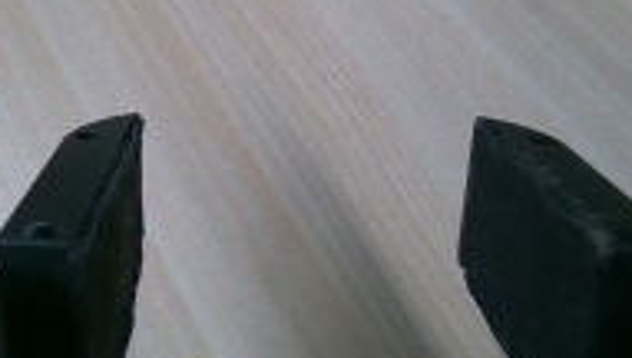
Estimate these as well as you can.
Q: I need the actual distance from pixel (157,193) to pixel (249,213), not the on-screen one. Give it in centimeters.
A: 2.1 cm
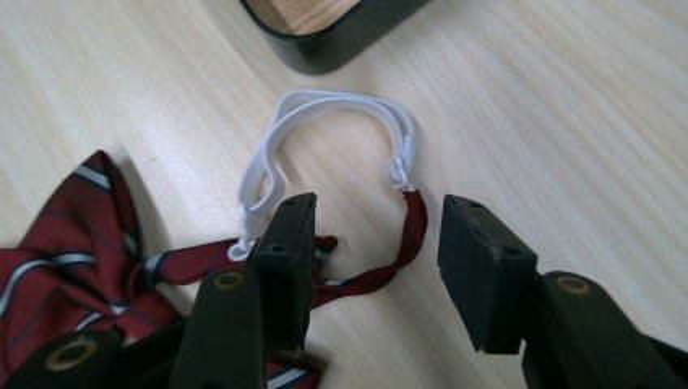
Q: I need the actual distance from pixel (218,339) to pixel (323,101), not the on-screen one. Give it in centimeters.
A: 10.0 cm
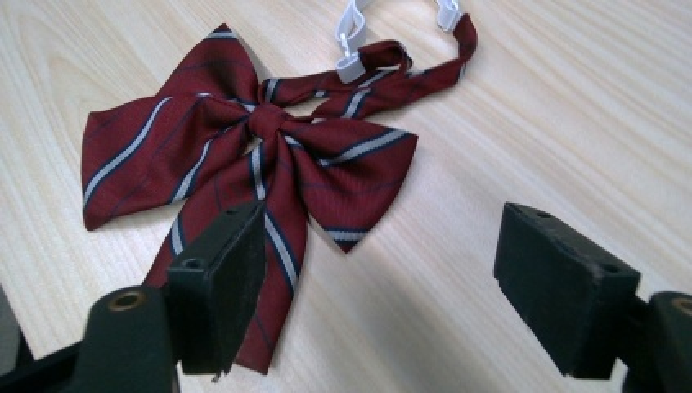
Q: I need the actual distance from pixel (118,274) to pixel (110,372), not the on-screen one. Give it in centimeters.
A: 12.4 cm
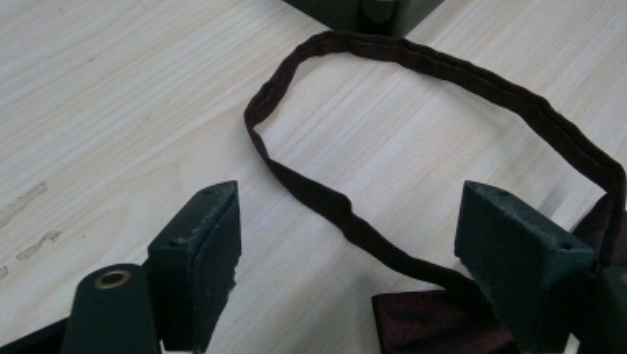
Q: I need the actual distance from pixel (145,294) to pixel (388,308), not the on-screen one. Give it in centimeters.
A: 9.6 cm
